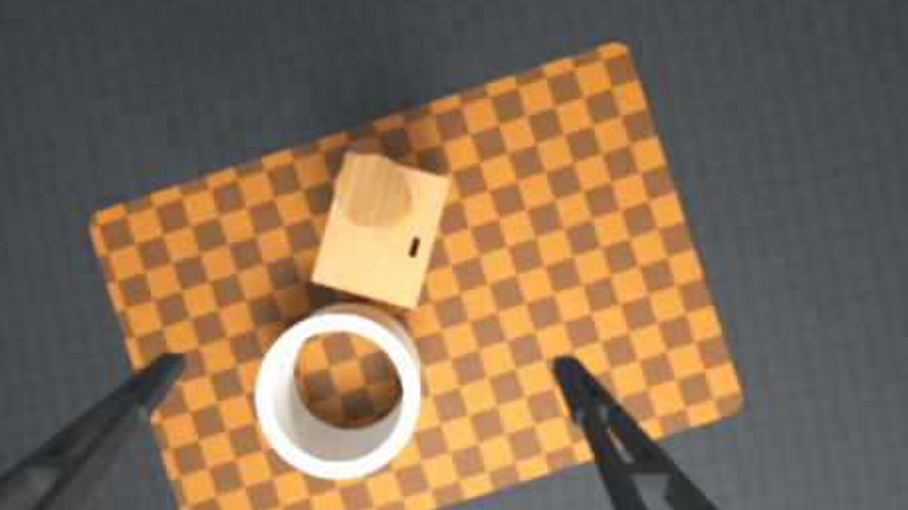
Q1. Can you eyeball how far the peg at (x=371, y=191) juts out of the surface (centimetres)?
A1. 7

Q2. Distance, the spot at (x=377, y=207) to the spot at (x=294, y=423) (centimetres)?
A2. 18

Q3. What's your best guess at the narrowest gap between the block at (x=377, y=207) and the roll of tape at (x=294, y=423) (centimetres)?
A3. 2

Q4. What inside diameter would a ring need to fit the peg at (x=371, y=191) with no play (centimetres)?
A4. 3

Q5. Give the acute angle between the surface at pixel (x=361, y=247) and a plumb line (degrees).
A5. 90

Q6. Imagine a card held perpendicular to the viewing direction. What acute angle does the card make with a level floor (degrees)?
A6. 4

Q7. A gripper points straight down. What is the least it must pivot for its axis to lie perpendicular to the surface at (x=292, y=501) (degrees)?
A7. 0

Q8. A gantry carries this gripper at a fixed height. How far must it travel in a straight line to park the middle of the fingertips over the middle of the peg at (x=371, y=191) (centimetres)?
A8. 5

